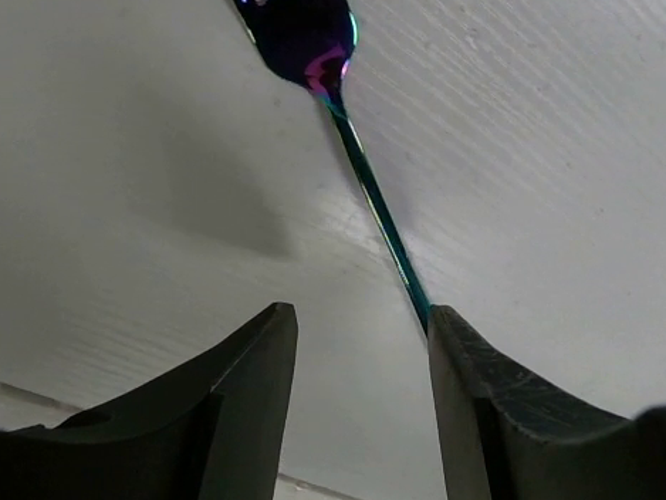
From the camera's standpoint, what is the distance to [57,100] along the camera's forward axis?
0.138 metres

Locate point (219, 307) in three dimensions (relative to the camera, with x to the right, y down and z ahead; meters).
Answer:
(-0.035, 0.018, 0.176)

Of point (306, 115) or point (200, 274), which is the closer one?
point (306, 115)

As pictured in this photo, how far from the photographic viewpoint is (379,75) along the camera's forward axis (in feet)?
0.456

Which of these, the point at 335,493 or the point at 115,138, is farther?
the point at 335,493

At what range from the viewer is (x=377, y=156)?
152 millimetres

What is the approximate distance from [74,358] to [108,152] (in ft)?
0.243

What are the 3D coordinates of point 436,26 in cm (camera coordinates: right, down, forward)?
(2.5, -5.5, 13.3)

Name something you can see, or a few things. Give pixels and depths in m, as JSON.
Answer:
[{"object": "iridescent fork", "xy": [307, 34], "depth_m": 0.131}]

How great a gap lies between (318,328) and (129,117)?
0.280 ft

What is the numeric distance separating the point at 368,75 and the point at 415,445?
0.490ft

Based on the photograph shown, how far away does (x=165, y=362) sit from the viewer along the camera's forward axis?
187 mm

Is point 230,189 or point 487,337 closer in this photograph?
point 230,189

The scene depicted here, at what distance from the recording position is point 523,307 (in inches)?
7.29

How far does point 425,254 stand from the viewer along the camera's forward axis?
171mm

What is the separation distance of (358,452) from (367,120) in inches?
5.38

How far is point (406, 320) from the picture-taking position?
0.185m

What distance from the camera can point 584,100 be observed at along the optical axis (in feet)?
0.478
